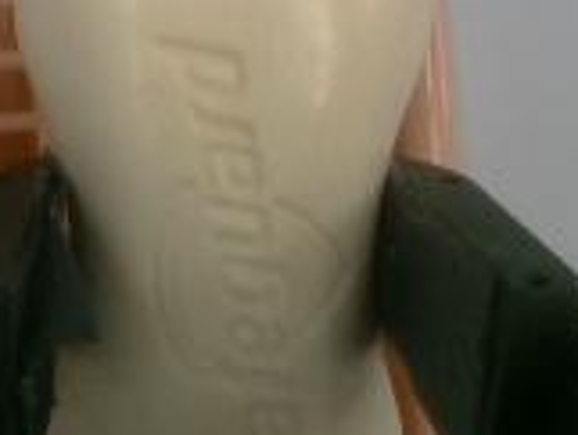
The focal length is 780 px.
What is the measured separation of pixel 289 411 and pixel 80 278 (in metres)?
0.03

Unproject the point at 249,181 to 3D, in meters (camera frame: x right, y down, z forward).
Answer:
(-0.005, -0.004, 0.087)

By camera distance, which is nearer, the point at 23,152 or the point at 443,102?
the point at 23,152

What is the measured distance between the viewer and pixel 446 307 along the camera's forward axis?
0.09 m

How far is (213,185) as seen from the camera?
0.09m

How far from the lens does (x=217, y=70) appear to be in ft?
0.27

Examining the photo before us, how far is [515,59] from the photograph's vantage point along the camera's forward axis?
0.516 feet

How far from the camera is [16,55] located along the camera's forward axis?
0.368ft

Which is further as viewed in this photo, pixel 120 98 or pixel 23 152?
pixel 23 152

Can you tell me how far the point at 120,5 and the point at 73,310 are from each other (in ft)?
0.12

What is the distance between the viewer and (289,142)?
0.09 metres

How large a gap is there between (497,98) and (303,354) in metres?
0.08

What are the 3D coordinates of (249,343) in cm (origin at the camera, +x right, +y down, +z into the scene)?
(-0.5, 1.4, 9.2)

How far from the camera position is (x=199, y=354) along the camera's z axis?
0.09m

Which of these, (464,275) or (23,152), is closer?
(464,275)

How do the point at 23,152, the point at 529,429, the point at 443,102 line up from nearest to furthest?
the point at 529,429
the point at 23,152
the point at 443,102

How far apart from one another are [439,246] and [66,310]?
4.2 centimetres

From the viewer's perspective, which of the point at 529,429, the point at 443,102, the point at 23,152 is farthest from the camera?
the point at 443,102

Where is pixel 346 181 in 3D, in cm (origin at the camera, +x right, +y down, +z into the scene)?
(0.6, -0.4, 9.1)

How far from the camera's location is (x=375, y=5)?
0.283ft

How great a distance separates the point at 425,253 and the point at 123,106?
3.6 centimetres

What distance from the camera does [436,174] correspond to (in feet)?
0.32
